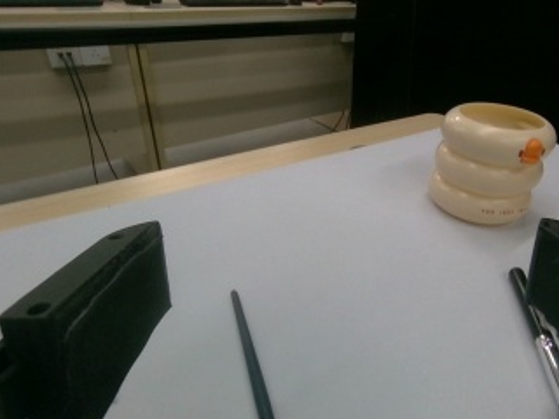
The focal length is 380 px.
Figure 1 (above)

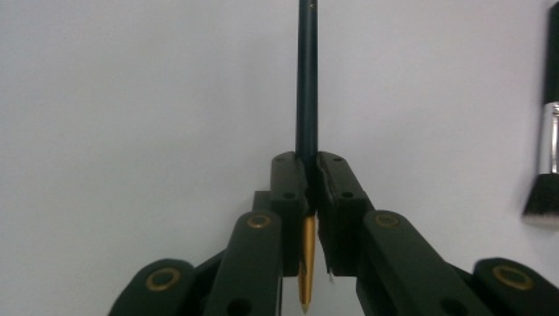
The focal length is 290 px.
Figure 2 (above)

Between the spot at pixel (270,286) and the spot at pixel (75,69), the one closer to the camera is the spot at pixel (270,286).
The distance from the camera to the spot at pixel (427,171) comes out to 16.2 centimeters.
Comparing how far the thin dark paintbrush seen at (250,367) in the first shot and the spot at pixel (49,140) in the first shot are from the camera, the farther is the spot at pixel (49,140) in the first shot.
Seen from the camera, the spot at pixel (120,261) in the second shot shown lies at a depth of 12.8 centimeters.
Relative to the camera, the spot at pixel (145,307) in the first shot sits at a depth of 8.4 centimeters.
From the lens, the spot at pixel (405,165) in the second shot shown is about 16.0 centimeters away.
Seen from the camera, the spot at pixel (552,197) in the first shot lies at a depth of 40.2 centimeters.
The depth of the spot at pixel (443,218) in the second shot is 16.0 centimeters.
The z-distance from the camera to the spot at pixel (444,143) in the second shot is 16.7 centimeters.
